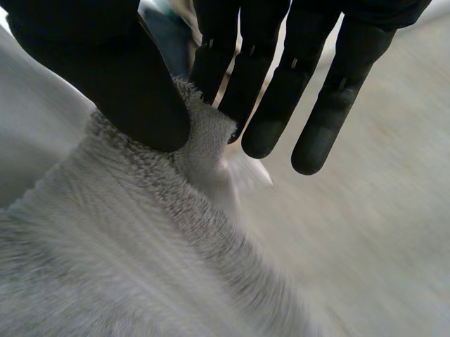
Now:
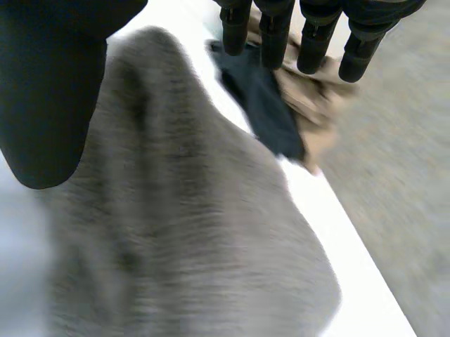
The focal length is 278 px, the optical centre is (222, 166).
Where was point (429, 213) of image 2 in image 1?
[305, 231]
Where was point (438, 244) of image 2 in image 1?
[302, 260]
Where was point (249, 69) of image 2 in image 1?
[167, 40]
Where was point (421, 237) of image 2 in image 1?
[291, 251]
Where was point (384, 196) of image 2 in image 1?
[274, 208]
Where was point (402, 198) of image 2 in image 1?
[288, 213]
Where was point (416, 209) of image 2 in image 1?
[295, 225]
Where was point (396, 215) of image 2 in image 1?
[278, 227]
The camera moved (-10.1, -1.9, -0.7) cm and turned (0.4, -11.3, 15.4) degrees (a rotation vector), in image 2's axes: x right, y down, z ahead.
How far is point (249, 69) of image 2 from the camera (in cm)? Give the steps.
In image 1: (167, 40)
Lens distortion: small
With the camera's turn undone = (167, 40) rotated by (-0.4, 11.3, -15.4) degrees = (192, 57)
Shift in x = 192 − 249 = -57 px
Pixels from centre = 192 − 222 = -30 px
Depth = (focal length × move right − pixels from centre × move ahead) / shift = (278 × (-10.1) − (-30) × (-0.7)) / (-57) = (-2807.8 − 21) / (-57) = -2828.8 / (-57) = 49.6 cm
